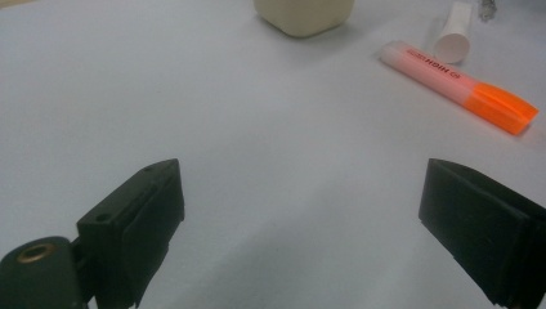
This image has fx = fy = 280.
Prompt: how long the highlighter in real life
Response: About 11.8 cm.

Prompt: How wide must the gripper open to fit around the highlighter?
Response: About 2.2 cm.

